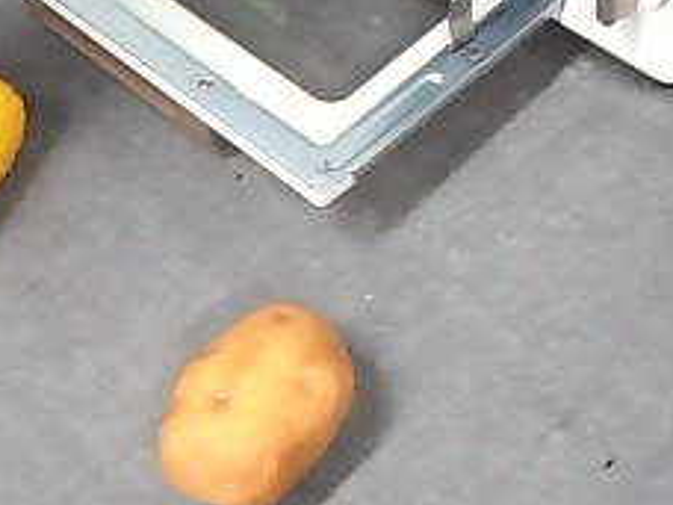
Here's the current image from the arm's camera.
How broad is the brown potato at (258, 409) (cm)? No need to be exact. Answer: Close to 6 centimeters.
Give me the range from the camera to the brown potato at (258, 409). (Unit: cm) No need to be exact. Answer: Around 50 centimeters.
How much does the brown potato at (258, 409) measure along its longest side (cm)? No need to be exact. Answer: I make the brown potato at (258, 409) about 9 centimeters.
